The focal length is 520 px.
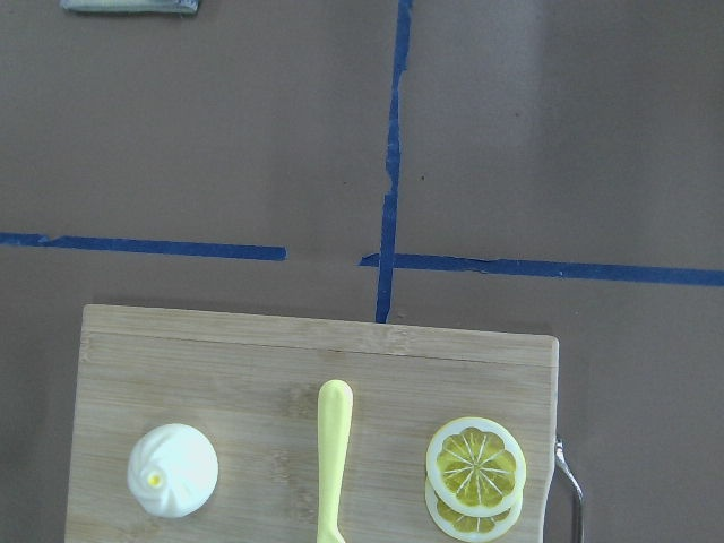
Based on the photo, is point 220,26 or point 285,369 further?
point 220,26

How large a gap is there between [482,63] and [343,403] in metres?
0.24

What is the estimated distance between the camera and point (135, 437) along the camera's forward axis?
36.8cm

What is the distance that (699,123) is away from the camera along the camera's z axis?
0.33m

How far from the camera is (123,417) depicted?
1.215ft

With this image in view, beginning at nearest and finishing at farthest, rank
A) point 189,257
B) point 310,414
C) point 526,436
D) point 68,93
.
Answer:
point 526,436 < point 310,414 < point 189,257 < point 68,93

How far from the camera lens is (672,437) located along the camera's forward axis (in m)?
0.32

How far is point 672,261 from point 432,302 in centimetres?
15.0

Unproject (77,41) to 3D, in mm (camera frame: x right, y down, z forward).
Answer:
(-228, -182, 415)

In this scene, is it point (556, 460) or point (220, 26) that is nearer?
point (556, 460)

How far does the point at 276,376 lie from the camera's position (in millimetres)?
351

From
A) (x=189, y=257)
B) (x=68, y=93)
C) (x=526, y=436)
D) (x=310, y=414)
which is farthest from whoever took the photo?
(x=68, y=93)

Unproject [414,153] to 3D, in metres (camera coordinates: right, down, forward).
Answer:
(0.035, -0.080, 0.358)

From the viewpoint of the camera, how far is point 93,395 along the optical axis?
0.38m

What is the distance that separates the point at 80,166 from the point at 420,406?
316mm

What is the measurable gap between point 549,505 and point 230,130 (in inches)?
13.16

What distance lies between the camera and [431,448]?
322mm

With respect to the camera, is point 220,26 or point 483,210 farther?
point 220,26

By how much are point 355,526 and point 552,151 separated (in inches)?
10.77

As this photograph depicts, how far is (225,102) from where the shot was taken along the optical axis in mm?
388

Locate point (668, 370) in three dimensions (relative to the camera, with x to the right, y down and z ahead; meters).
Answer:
(0.187, 0.062, 0.321)

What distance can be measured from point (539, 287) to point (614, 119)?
11.8 cm

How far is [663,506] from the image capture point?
0.32 meters
